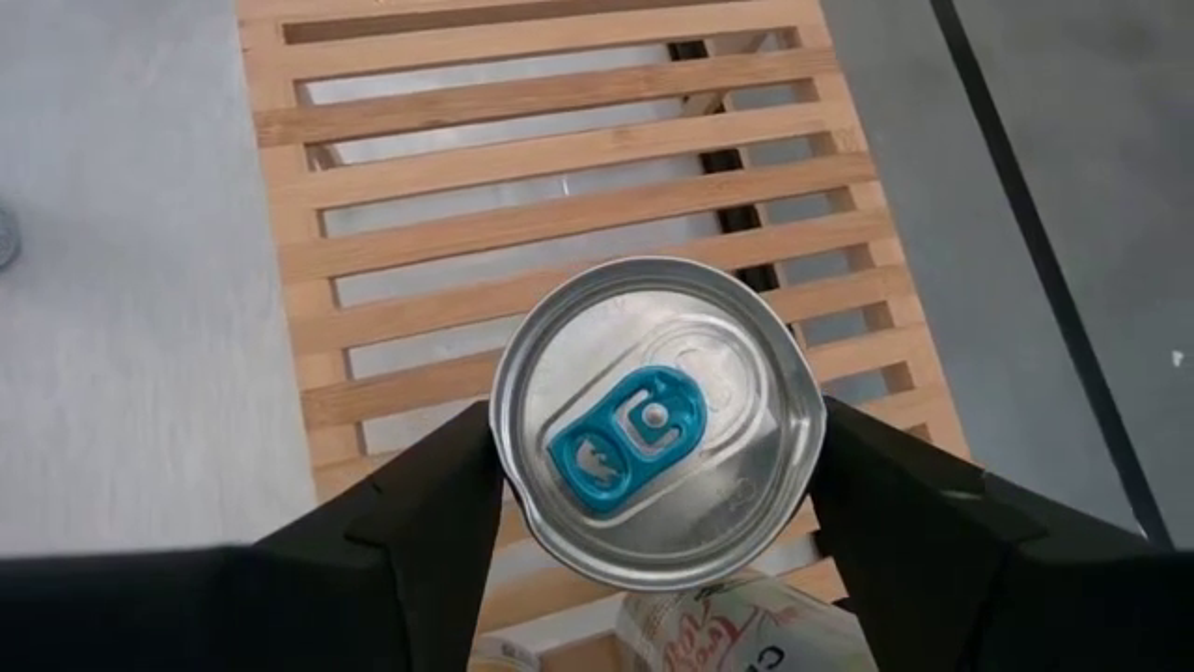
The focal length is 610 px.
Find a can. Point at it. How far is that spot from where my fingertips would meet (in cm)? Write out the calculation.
Where the fingertips would meet: pixel (653, 440), depth ≈ 10.9 cm
Can: pixel (657, 407), depth ≈ 9.5 cm
Forward = object depth - fingertip depth = 9.5 - 10.9 = -1.4 cm
Right of the fingertips ≈ -0.1 cm
Down from the fingertips ≈ -0.7 cm
Straight-line distance = sqrt(forward^2 + right^2 + down^2) = sqrt((-1.4)^2 + (-0.1)^2 + (-0.7)^2) = 1.6 cm
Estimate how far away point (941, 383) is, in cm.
26.1
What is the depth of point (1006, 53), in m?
1.574
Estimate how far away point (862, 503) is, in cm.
8.3
